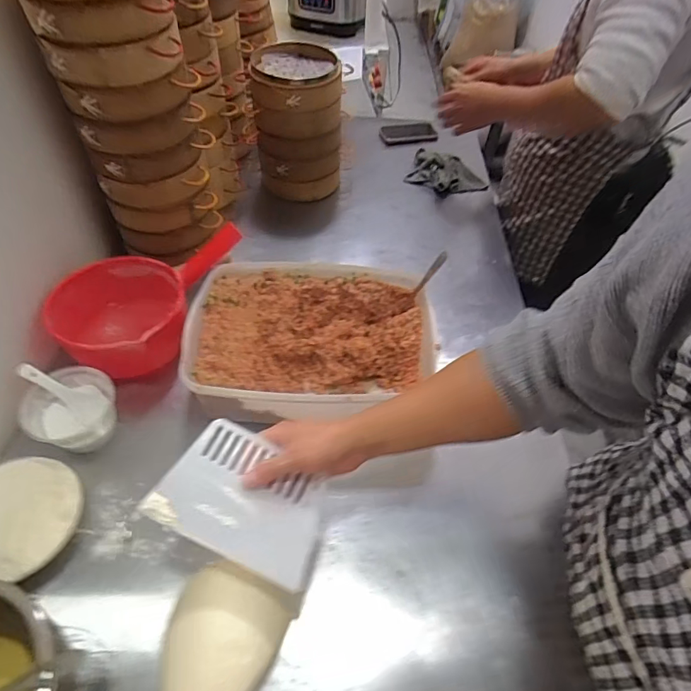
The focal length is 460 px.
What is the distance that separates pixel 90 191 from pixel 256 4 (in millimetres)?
786

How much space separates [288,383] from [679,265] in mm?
572

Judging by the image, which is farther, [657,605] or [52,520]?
[52,520]

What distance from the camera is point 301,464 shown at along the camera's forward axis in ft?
1.66

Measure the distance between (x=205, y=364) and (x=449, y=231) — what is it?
68.4cm

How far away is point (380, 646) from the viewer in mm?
543

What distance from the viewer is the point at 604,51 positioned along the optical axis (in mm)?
682

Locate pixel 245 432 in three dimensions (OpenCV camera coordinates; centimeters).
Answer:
(-11.4, 9.9, 53.2)

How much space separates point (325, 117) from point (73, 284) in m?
0.58

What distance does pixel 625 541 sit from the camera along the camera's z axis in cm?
38.4

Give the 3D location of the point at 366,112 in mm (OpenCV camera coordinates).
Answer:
(61, -677, 1350)

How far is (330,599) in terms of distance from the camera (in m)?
0.56

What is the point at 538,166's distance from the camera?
3.167 feet

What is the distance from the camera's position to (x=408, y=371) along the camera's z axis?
75.7 centimetres

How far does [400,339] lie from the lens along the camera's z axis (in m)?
0.75

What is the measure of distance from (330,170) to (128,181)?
0.47m

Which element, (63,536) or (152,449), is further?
(152,449)

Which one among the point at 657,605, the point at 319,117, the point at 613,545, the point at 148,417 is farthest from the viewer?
the point at 319,117

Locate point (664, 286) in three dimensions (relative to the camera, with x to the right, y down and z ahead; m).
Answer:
(0.175, -0.032, 0.256)

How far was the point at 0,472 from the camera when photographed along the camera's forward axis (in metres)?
0.60

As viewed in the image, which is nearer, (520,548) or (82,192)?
(520,548)

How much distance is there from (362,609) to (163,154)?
71.8 cm

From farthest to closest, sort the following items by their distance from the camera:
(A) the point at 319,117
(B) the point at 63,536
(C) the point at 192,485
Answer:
(A) the point at 319,117, (B) the point at 63,536, (C) the point at 192,485
